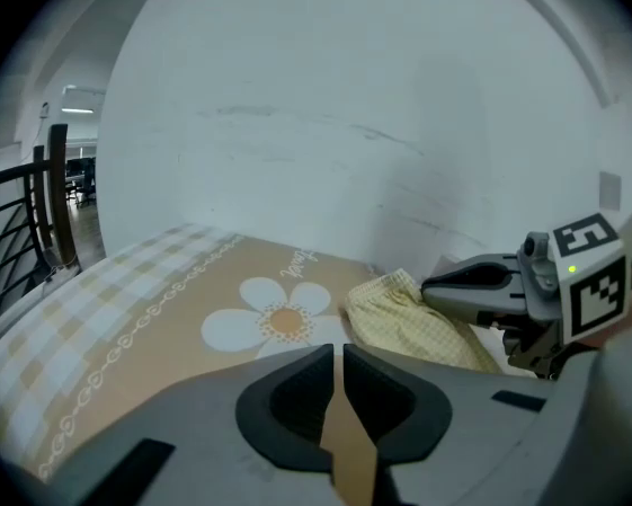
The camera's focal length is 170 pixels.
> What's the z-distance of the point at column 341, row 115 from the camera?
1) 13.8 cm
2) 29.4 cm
2) 29.4 cm
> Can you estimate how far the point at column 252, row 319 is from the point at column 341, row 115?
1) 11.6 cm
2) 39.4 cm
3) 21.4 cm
2) 39.4 cm
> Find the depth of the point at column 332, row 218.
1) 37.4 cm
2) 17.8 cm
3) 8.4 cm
1) 37.4 cm
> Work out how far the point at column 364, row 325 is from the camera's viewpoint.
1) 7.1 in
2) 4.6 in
1) 7.1 in
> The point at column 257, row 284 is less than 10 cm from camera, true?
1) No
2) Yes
1) No
